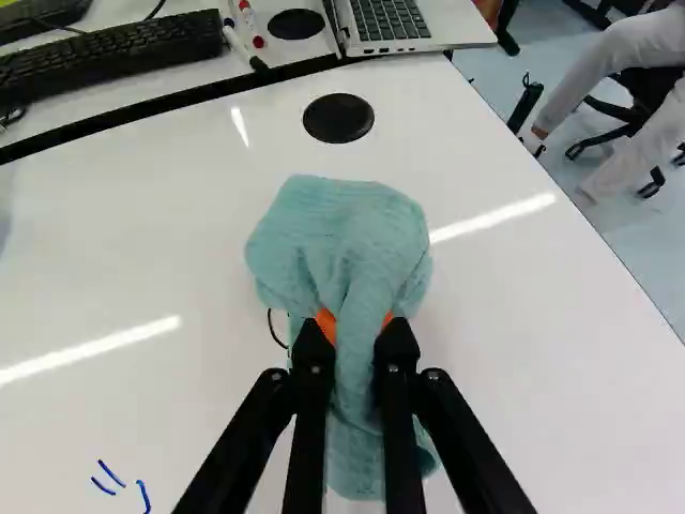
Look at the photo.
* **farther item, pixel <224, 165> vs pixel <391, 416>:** pixel <224, 165>
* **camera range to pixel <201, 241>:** 259 mm
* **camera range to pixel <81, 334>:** 222 mm
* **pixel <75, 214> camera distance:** 272 mm
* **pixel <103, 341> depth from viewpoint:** 220 mm
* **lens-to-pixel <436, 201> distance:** 275 mm
